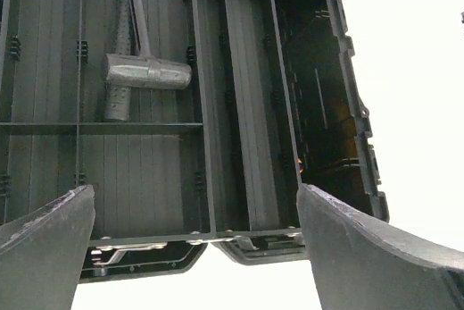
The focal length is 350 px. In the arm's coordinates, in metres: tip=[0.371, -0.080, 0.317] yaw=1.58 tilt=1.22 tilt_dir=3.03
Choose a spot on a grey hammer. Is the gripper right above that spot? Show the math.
Grey hammer: at (147, 72)
Going straight down, the gripper lands at: (147, 225)
Error right in the image ≈ -0.010 m
Error up in the image ≈ 0.111 m
Image right, in the arm's axes = (cos(yaw), sin(yaw)) = (cos(1.58), sin(1.58)) = (-0.009, 1.000)
Image up, in the arm's axes = (-sin(yaw), cos(yaw)) = (-1.000, -0.009)
Move = error right * image right + error up * image up = -0.010 * (-0.009, 1.000) + 0.111 * (-1.000, -0.009) = (-0.111, -0.011) m
New position = tip + move = (0.371, -0.080) + (-0.111, -0.011) = (0.260, -0.091) m
Distance to move = sqrt((-0.111)^2 + (-0.011)^2) = 0.112 m
Lined up (within 0.02 m)? 0.112 >= 0.02, so no
